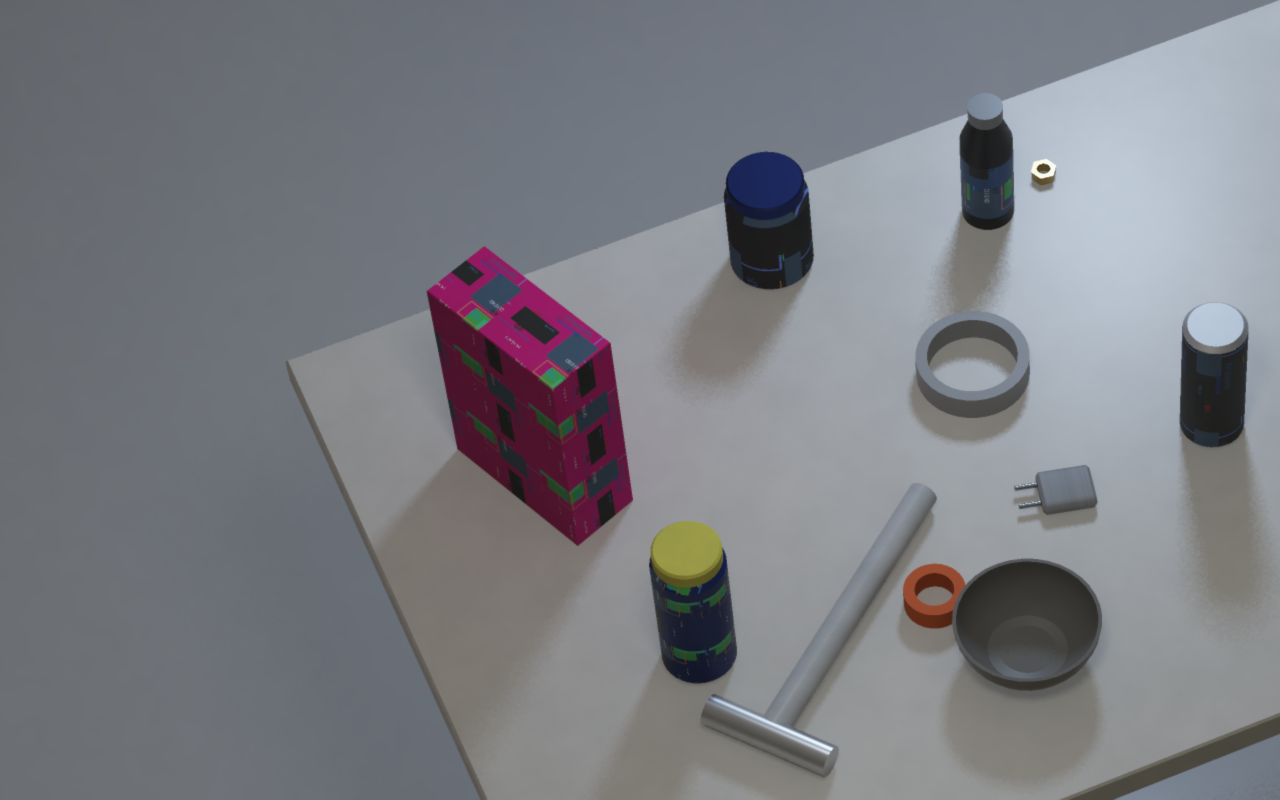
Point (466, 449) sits 3.56 meters from the camera.
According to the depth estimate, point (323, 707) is 4.38 meters from the camera.
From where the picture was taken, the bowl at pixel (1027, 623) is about 3.41 meters away.
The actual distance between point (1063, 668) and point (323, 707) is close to 1.21 meters.
